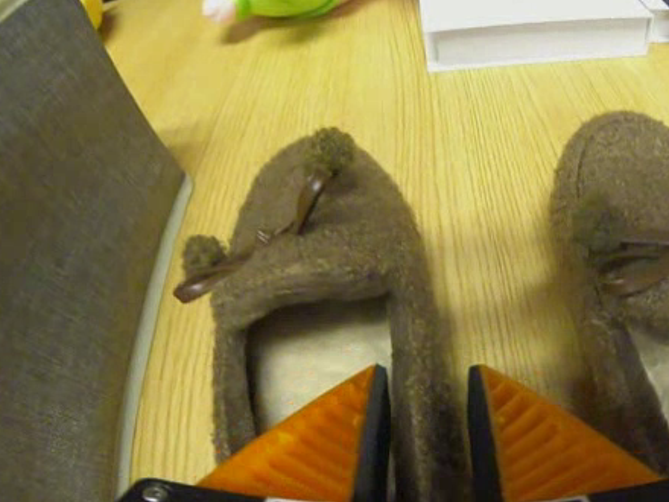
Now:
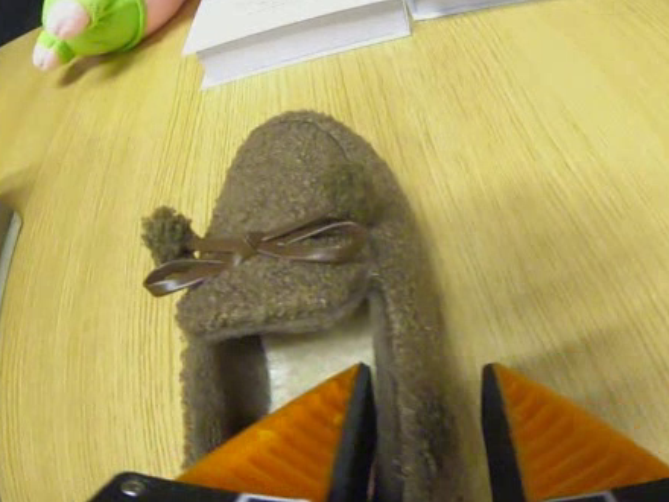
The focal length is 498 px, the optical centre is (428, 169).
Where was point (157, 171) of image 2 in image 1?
[393, 150]
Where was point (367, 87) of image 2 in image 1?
[620, 99]
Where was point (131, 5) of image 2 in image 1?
out of view
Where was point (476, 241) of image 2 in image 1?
out of view
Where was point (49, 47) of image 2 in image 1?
out of view
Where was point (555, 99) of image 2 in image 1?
out of view
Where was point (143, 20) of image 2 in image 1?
out of view
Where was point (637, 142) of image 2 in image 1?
out of view
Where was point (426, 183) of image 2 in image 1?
out of view
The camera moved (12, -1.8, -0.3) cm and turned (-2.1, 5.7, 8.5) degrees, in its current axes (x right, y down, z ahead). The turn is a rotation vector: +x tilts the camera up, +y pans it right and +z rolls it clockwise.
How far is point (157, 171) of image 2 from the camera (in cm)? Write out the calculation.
Match in image 1: (393, 150)
Lens distortion: too large to triangulate
Depth ~ 28.3 cm
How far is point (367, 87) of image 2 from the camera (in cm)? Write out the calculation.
Match in image 1: (620, 99)
Lens distortion: too large to triangulate
Depth ~ 30.5 cm
